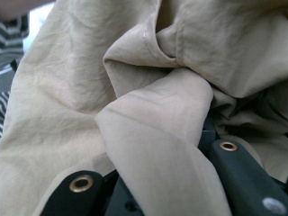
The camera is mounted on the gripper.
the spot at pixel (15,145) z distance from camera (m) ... 0.126
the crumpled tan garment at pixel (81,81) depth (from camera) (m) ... 0.140
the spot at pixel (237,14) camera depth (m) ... 0.080
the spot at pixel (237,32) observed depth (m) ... 0.083
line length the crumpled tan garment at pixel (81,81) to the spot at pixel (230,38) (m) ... 0.100
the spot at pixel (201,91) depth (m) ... 0.085
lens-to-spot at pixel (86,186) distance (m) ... 0.062
